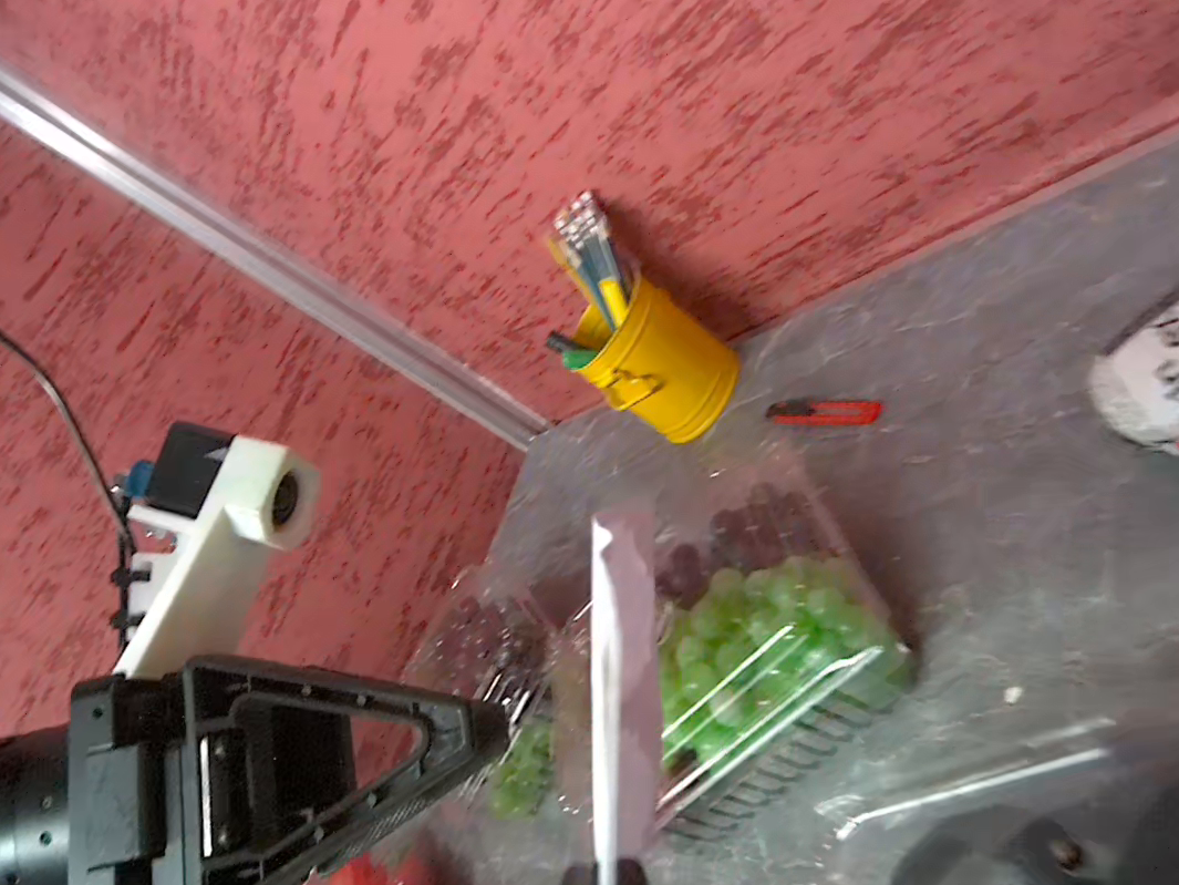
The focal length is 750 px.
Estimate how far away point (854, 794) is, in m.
0.365
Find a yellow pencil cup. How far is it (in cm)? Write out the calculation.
Position in the image: (664, 371)
Edges: (589, 307), (718, 418)
Apparent size = √((718 − 589)² + (418 − 307)²) = 170 px
Actual size ≈ 13.7 cm
Depth = focal length × actual size / apparent size = 750 × 13.7 / 170 = 60.4 cm
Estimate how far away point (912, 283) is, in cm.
50.2
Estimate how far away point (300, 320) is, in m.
0.865
